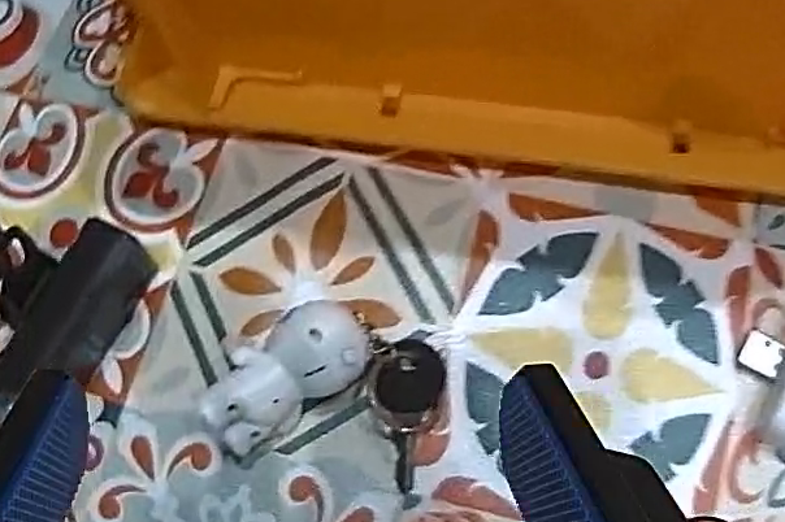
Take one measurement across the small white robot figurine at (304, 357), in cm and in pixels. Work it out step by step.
Real size: about 5.0 cm
Opposite edges: (211, 427), (356, 319)
Size in pixels = sqrt((356 - 211)^2 + (427 - 319)^2) = 181 px
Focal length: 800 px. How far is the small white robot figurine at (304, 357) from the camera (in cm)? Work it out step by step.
Depth = focal length * real size / size in pixels = 800 * 5.0 / 181 = 22.1 cm
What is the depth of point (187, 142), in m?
0.28
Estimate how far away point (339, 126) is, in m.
0.26
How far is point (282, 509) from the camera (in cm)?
22.1
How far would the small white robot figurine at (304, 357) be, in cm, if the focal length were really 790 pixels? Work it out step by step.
Depth = focal length * real size / size in pixels = 790 * 5.0 / 181 = 21.8 cm
